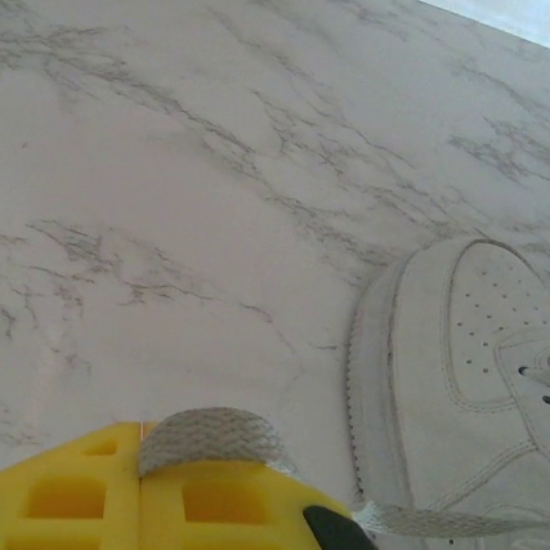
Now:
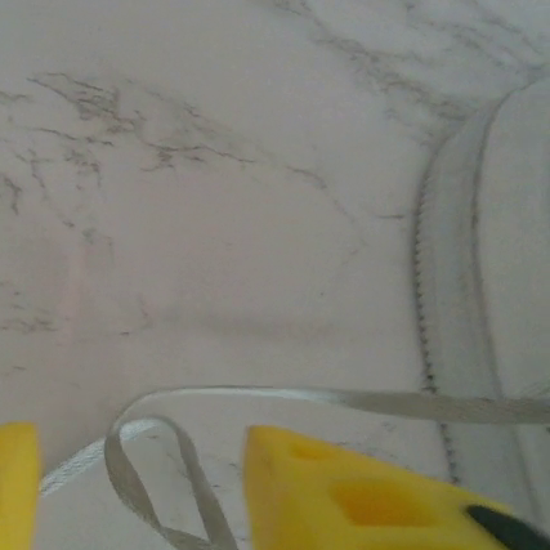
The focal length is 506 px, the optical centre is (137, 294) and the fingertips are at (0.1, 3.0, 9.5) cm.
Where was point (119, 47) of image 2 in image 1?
[103, 200]
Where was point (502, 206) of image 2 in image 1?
[411, 346]
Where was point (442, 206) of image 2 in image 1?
[366, 342]
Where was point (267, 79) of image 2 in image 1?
[224, 229]
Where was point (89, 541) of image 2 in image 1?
out of view
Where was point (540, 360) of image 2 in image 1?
[441, 479]
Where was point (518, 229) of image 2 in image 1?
[422, 367]
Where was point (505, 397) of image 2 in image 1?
[416, 509]
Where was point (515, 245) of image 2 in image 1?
[421, 380]
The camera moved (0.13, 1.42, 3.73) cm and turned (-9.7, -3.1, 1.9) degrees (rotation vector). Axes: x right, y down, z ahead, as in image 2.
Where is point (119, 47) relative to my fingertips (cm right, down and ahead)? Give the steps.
Match in image 1: (103, 200)
Lens distortion: small
Corrected for the turn = (103, 200) rotated by (9.7, 3.1, -1.9) degrees = (125, 109)
Disparity in y = 109 - 47 = 62 px
Pixels from centre = 109 - 294 = -185 px
Depth = (focal length * move down - pixels from centre * move ahead) / disparity = (506 * 1.42 - (-185) * 3.73) / 62 = (718.52 - (-690.05)) / 62 = 1408.57 / 62 = 22.7 cm
Right of the camera = (x - centre x) * depth / focal length = (119 - 137) * 22.7 / 506 = -0.8 cm
Down from the camera = (y - centre y) * depth / focal length = (47 - 294) * 22.7 / 506 = -11.1 cm
Offset = (right, down, depth) - fingertips = (-0.8, -11.1, 22.7) - (0.1, 3.0, 9.5) = (-0.9, -14.1, 13.2) cm
Between the fingers? no
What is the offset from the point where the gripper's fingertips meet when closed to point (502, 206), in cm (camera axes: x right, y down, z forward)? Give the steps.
Match in image 1: (411, 346)
Lens distortion: small
Corrected for the turn = (411, 346) rotated by (9.7, 3.1, -1.9) degrees = (447, 251)
Disparity in x = 447 - 502 = -55 px
Pixels from centre = 447 - 137 = 310 px
Depth = (focal length * move right - pixels from centre * move ahead) / disparity = (506 * 0.13 - 310 * 3.73) / (-55) = (65.78 - 1156.3) / (-55) = -1090.52 / (-55) = 19.8 cm
Right of the camera ~ 14.5 cm
Down from the camera ~ -3.5 cm
Offset = (right, down, depth) - fingertips = (14.5, -3.5, 19.8) - (0.1, 3.0, 9.5) = (14.4, -6.5, 10.3) cm
Between the fingers? no
